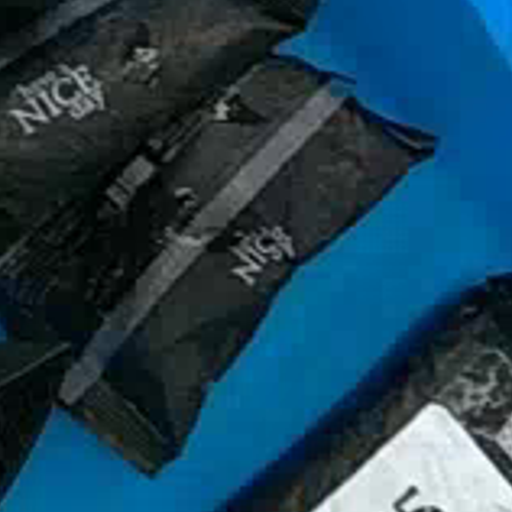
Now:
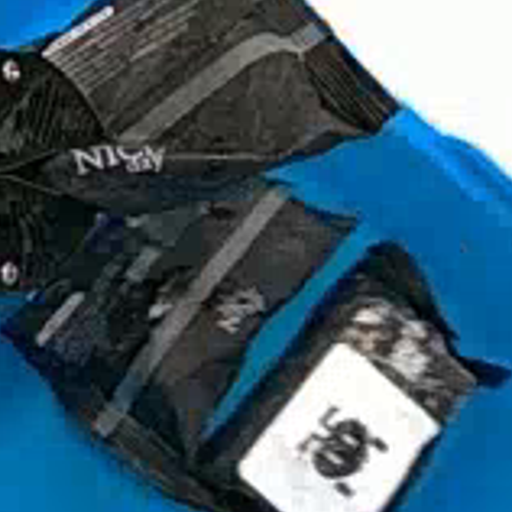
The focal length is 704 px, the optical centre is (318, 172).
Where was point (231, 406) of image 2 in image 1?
[277, 450]
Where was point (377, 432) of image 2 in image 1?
out of view
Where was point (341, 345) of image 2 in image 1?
[436, 407]
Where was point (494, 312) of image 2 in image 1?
out of view
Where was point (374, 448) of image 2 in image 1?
out of view
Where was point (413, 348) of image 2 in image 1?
out of view
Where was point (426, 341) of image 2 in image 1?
out of view
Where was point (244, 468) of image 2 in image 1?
out of view
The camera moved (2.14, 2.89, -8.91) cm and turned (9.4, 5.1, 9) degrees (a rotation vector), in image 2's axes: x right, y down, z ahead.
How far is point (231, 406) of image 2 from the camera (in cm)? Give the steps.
Same point in image 1: (277, 450)
Lens distortion: small
Without the rotation = (277, 450) rotated by (-9.4, -5.1, -9) degrees = (265, 605)
Shift in y = 605 − 406 = 199 px
Pixels from centre = 605 − 172 = 433 px
Depth = (focal length × move down − pixels from centre × move ahead) / shift = (704 × 2.89 − 433 × (-8.91)) / 199 = (2034.56 − (-3858.03)) / 199 = 5892.59 / 199 = 29.6 cm
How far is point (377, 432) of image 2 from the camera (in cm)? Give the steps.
Same point in image 1: out of view, so can't triangulate
Estimated depth ≈ 28.3 cm
